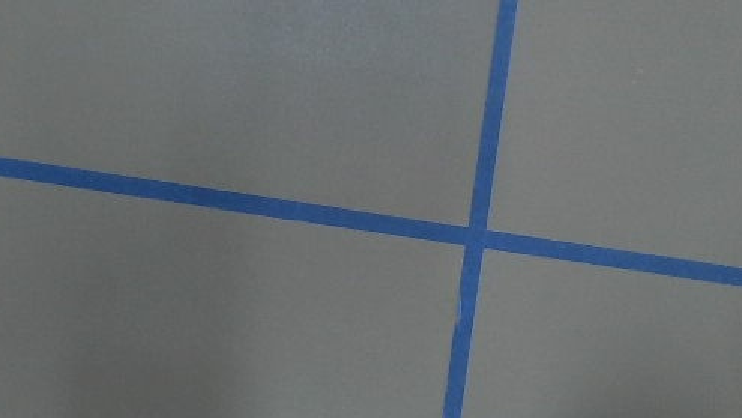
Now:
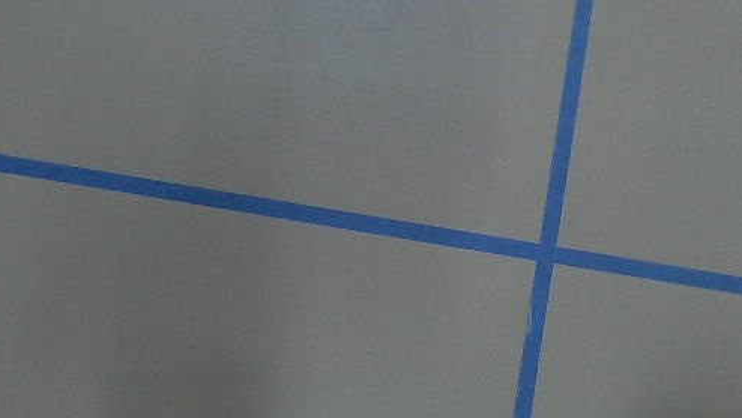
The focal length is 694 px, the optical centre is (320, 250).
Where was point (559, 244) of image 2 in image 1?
[489, 227]
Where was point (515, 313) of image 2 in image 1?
[443, 302]
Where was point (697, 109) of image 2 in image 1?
[633, 81]
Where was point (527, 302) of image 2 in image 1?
[456, 291]
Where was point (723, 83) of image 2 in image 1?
[660, 53]
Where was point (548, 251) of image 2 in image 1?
[478, 235]
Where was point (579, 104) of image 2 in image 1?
[508, 77]
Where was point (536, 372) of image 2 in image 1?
[466, 365]
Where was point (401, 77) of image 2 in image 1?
[317, 49]
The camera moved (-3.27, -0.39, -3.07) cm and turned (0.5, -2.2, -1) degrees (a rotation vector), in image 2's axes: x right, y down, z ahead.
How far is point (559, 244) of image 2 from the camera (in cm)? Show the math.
In image 1: (489, 227)
Lens distortion: small
Corrected for the turn = (489, 227) rotated by (-0.5, 2.2, 1) degrees = (518, 236)
Shift in x = 518 - 559 = -41 px
Pixels from centre = 518 - 320 = 198 px
Depth = (focal length · move right - pixels from centre · move ahead) / shift = (694 · (-3.27) - 198 · (-3.07)) / (-41) = (-2269.38 - (-607.86)) / (-41) = -1661.52 / (-41) = 40.5 cm
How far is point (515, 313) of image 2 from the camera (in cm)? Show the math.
In image 1: (443, 302)
Lens distortion: small
Corrected for the turn = (443, 302) rotated by (-0.5, 2.2, 1) degrees = (470, 311)
Shift in x = 470 - 515 = -45 px
Pixels from centre = 470 - 320 = 150 px
Depth = (focal length · move right - pixels from centre · move ahead) / shift = (694 · (-3.27) - 150 · (-3.07)) / (-45) = (-2269.38 - (-460.5)) / (-45) = -1808.88 / (-45) = 40.2 cm
